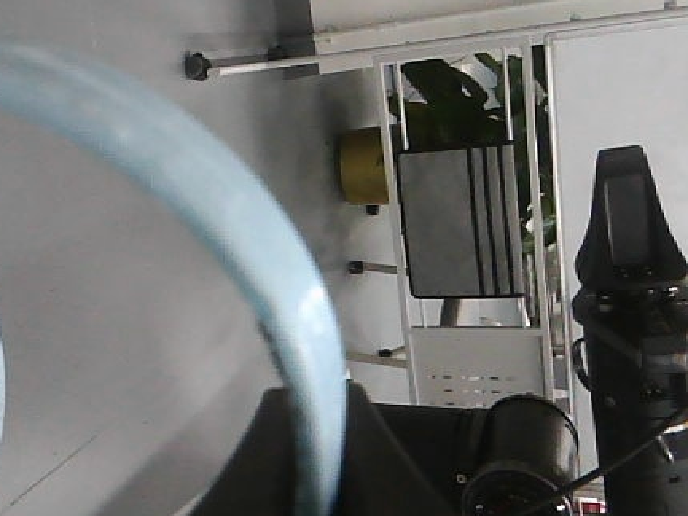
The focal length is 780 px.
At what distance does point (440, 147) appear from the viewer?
2.119m

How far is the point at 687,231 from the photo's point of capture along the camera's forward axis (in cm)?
189.3

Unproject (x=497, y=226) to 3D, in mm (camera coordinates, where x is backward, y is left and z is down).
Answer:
(-2004, -388, -78)

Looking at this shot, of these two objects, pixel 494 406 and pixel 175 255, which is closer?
pixel 494 406

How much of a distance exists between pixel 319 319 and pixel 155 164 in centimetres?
2.5

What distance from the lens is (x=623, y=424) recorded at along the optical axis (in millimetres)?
444

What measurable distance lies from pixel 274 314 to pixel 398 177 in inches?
78.73

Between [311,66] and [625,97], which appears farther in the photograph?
[311,66]

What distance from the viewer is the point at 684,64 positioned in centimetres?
181.2

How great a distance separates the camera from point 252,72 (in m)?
2.114

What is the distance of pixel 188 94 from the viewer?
180.0 cm

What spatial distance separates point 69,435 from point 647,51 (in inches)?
58.29

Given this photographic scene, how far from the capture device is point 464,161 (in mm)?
1983

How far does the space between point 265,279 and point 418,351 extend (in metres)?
2.131

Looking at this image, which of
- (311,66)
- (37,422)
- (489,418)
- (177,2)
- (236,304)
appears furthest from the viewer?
(311,66)

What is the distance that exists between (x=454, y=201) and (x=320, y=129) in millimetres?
701

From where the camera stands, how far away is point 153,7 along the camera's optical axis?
1.685 meters

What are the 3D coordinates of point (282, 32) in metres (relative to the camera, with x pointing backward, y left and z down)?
(-2.314, 0.182, -0.668)

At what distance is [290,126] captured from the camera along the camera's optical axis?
7.630 feet

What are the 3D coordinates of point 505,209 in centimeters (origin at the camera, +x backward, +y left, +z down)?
(-198.8, -40.5, -12.1)

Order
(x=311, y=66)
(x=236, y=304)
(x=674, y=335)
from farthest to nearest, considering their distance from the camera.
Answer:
(x=311, y=66)
(x=236, y=304)
(x=674, y=335)

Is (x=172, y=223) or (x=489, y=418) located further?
(x=172, y=223)

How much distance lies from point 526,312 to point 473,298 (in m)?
0.138
